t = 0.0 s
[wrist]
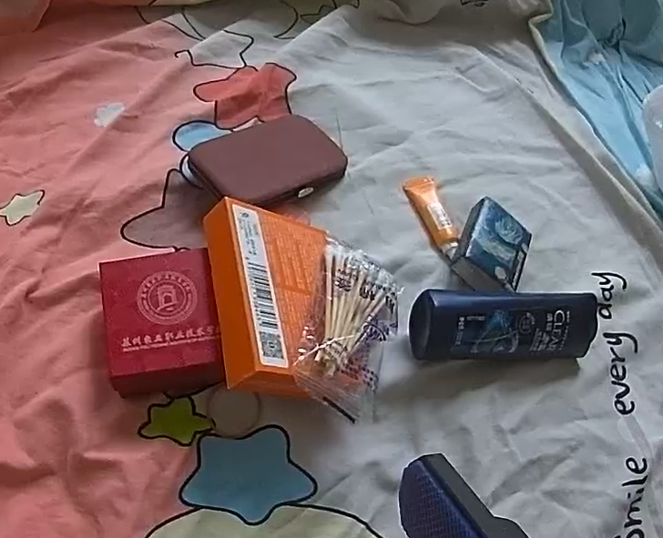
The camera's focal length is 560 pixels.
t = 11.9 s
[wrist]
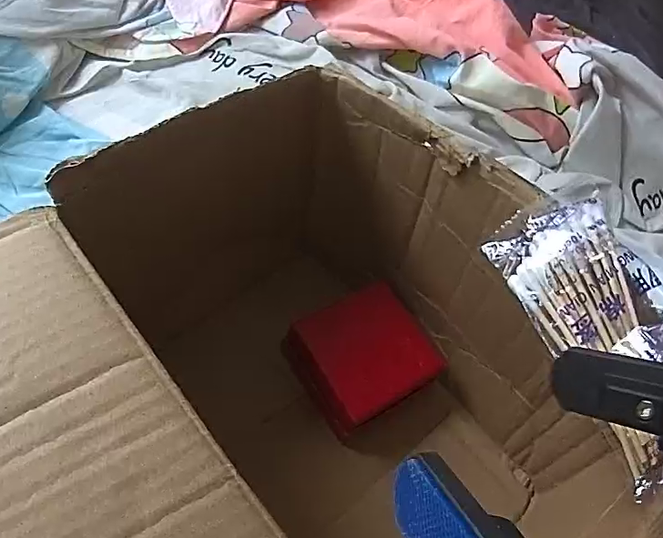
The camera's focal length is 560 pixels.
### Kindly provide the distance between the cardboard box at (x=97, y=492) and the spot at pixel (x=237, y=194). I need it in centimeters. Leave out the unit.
19

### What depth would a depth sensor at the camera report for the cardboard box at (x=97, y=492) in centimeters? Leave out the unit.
14

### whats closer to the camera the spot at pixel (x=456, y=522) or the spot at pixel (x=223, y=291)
spot at pixel (x=456, y=522)

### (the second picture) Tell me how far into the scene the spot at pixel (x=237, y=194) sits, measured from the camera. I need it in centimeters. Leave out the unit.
30

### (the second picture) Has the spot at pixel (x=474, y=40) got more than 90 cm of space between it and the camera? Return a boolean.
False

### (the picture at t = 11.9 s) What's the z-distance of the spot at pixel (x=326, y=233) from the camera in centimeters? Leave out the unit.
37

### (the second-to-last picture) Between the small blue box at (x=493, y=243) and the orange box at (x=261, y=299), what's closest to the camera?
orange box

